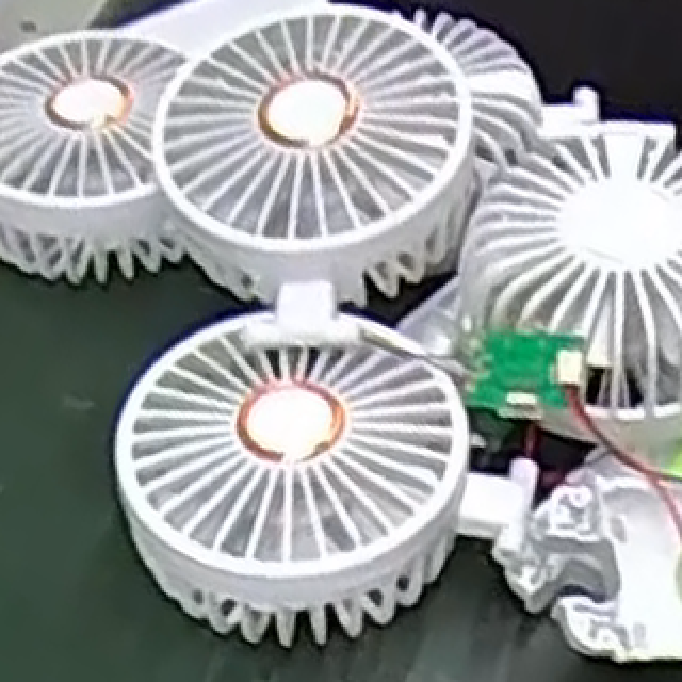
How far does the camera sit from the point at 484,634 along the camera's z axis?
41.5 centimetres

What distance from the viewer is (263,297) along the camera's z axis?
0.441 metres

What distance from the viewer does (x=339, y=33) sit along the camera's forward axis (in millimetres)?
464

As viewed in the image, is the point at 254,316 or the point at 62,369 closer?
the point at 254,316

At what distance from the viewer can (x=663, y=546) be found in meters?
0.400

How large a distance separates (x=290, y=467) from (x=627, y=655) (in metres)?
0.092

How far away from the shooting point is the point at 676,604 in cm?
39.5

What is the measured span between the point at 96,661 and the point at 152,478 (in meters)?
0.050

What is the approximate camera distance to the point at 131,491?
40.4cm

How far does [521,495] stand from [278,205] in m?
0.102

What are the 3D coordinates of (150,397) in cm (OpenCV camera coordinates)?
(-4.9, 1.5, 42.3)

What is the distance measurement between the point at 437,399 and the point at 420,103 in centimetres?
8.3

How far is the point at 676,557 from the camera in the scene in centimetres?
39.9

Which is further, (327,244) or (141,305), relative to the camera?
(141,305)

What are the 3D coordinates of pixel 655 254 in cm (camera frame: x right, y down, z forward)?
(8.2, -2.2, 42.5)

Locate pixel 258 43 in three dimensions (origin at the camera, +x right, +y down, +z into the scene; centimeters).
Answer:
(-2.3, -8.4, 46.0)

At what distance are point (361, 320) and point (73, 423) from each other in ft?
0.313

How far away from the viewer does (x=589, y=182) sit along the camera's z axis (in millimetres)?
445

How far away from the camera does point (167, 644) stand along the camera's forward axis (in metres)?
0.416

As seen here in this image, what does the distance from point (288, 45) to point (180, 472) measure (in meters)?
0.133
